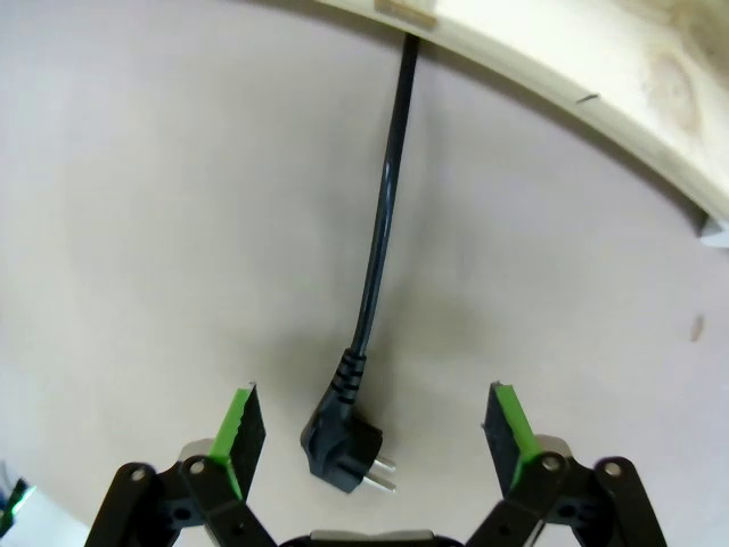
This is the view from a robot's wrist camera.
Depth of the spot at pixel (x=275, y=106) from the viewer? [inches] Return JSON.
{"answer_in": 6.8}
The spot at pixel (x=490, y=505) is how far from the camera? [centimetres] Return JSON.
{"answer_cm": 21.5}
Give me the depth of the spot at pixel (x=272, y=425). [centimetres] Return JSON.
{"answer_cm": 21.1}
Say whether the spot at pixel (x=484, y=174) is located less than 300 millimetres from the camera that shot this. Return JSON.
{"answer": true}
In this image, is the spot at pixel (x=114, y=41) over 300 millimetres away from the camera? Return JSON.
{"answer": false}
